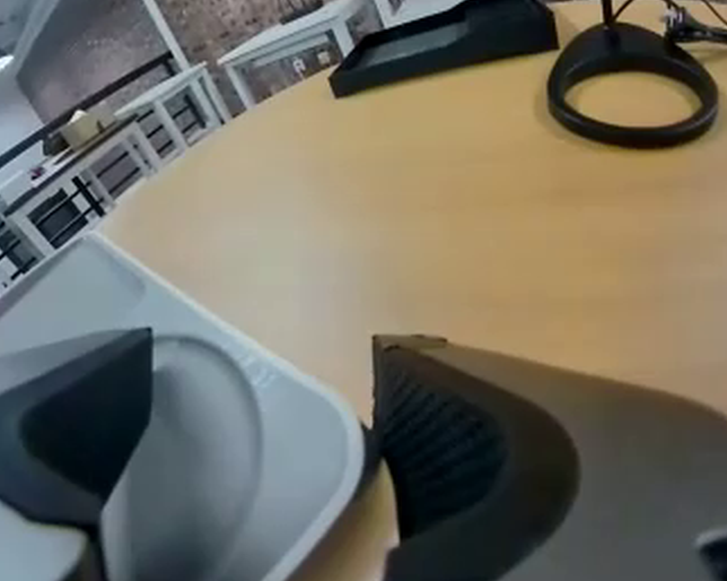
Can you measure the spot at pixel (211, 87) to the spot at pixel (50, 55)? In cm, please.
413.3 centimeters
How much larger is the depth of the spot at pixel (50, 55) than that of the spot at pixel (545, 229)? In cm, please.
261.0 centimeters
How far away does the spot at pixel (445, 202) sit from the point where this was shot? In cm, please.
24.0 centimeters
How far does the spot at pixel (211, 87) lie from the point of view of this shot? In cm, please.
190.4 centimeters
So how far is the spot at pixel (520, 229) from the spot at pixel (545, 229)? In cm, please.
1.4 centimeters
